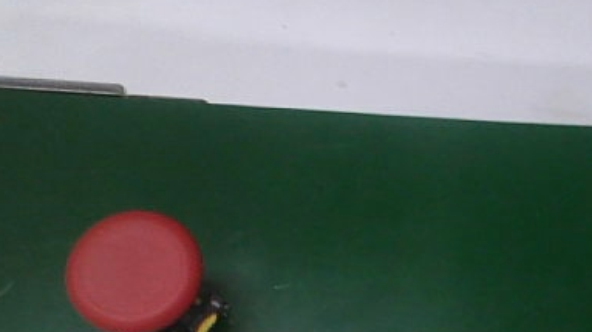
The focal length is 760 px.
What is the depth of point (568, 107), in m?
0.420
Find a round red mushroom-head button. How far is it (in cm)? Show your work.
Position in the image: (135, 266)
Opposite edges: (67, 272), (201, 272)
Apparent size = 201 - 67 = 134 px
Physical size ~ 4.1 cm
Depth = focal length * physical size / apparent size = 760 * 4.1 / 134 = 23.3 cm
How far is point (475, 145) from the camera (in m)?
0.331
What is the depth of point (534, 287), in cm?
31.5
